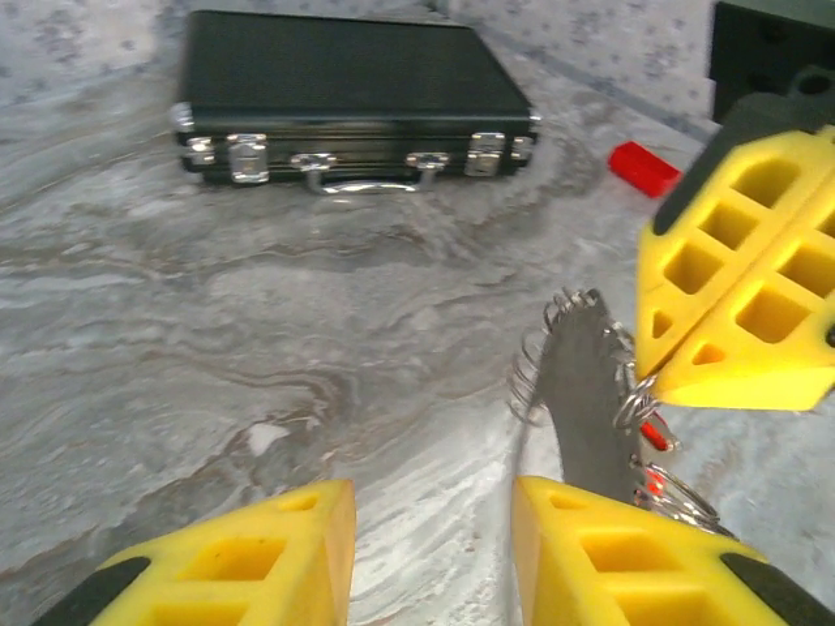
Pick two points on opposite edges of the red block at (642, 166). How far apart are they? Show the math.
Real span ~ 3.8 cm
Edges: (631, 185), (652, 153)
Apparent span = sqrt((652 - 631)**2 + (185 - 153)**2) = 38 px
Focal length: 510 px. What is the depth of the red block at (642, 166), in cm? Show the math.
Distance = focal length * real span / apparent span = 510 * 3.8 / 38 = 51.0 cm
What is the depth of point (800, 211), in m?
0.106
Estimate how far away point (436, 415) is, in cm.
31.2
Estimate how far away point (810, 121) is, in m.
0.108
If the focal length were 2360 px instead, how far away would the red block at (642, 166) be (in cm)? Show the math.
Distance = focal length * real span / apparent span = 2360 * 3.8 / 38 = 236.0 cm
